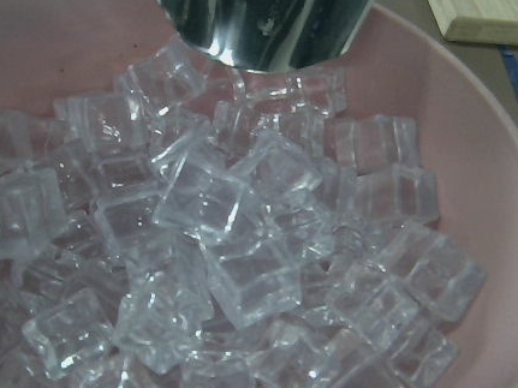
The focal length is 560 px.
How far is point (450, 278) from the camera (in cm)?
18.5
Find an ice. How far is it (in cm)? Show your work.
Location: (17, 215)
Edge pixels: (5, 175), (32, 258)
Size in the image = √((32 - 5)² + (258 - 175)²) = 87 px
Physical size ≈ 2.9 cm
Distance from the camera = focal length × physical size / size in the image = 560 × 2.9 / 87 = 18.7 cm
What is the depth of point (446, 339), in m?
0.18
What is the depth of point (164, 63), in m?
0.23
